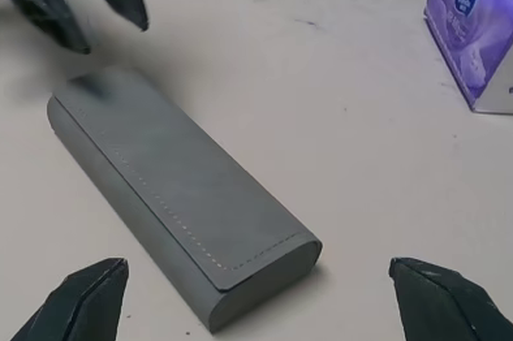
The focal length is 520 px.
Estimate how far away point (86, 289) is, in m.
0.101
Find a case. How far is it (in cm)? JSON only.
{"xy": [180, 201], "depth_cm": 21.5}
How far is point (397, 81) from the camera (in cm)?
33.5
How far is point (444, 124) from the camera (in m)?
0.308
